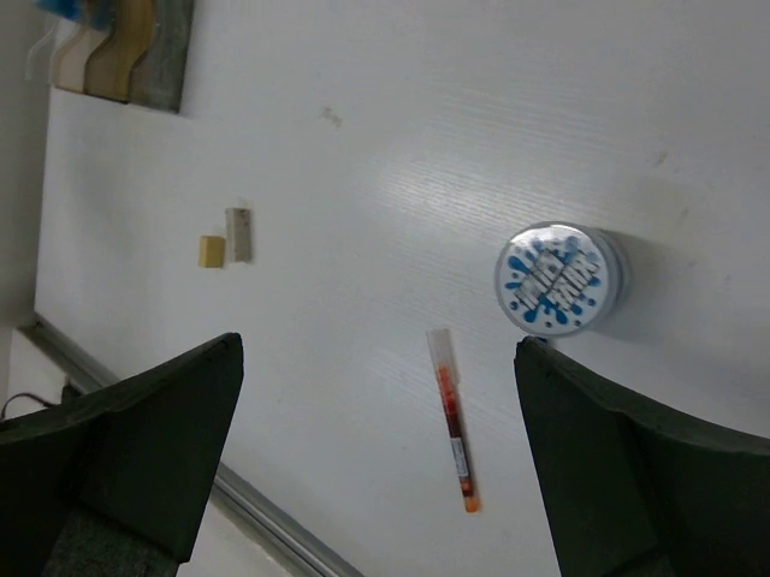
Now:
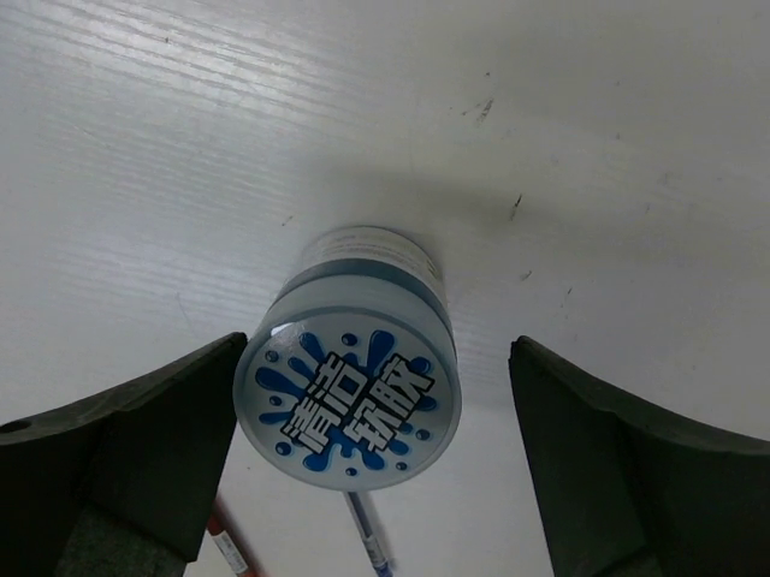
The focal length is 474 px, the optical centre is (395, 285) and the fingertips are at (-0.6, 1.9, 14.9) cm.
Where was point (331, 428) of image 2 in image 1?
[541, 295]
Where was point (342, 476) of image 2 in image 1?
[542, 327]
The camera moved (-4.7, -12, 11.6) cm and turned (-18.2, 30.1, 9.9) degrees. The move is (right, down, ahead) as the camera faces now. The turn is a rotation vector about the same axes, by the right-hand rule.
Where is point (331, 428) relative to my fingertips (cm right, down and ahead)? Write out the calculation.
In image 1: (541, 295)
Lens distortion: small
With the camera's turn undone = (541, 295) rotated by (18.2, -30.1, -9.9) degrees = (271, 134)
Shift in y = 134 - 428 = -294 px
Pixels from centre = 134 - 285 = -151 px
Depth = (focal length · move down - pixels from centre · move ahead) / shift = (474 · (-12) - (-151) · 11.6) / (-294) = (-5688 - (-1751.6)) / (-294) = -3936.4 / (-294) = 13.4 cm
Right of the camera = (x - centre x) · depth / focal length = (331 - 395) · 13.4 / 474 = -1.8 cm
Down from the camera = (y - centre y) · depth / focal length = (428 - 285) · 13.4 / 474 = 4.0 cm
From the fingertips = (right, down, depth) - fingertips = (-1.8, 4.0, 13.4) - (-0.6, 1.9, 14.9) = (-1.2, 2.1, -1.5) cm
Between the fingers? maybe
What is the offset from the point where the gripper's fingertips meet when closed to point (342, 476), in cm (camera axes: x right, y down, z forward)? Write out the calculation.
In image 1: (542, 327)
Lens distortion: small
With the camera's turn undone = (542, 327) rotated by (18.2, -30.1, -9.9) degrees = (278, 168)
Shift in y = 168 - 476 = -308 px
Pixels from centre = 168 - 285 = -117 px
Depth = (focal length · move down - pixels from centre · move ahead) / shift = (474 · (-12) - (-117) · 11.6) / (-308) = (-5688 - (-1357.2)) / (-308) = -4330.8 / (-308) = 14.1 cm
Right of the camera = (x - centre x) · depth / focal length = (342 - 395) · 14.1 / 474 = -1.6 cm
Down from the camera = (y - centre y) · depth / focal length = (476 - 285) · 14.1 / 474 = 5.7 cm
From the fingertips = (right, down, depth) - fingertips = (-1.6, 5.7, 14.1) - (-0.6, 1.9, 14.9) = (-1.0, 3.8, -0.8) cm
Between the fingers? no
